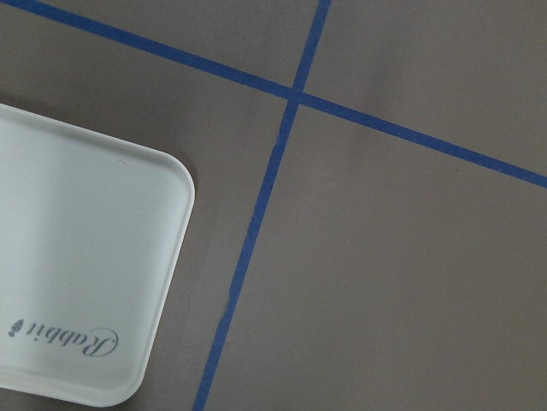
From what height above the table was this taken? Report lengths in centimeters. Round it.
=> 34 cm
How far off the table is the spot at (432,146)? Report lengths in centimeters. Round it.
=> 0 cm
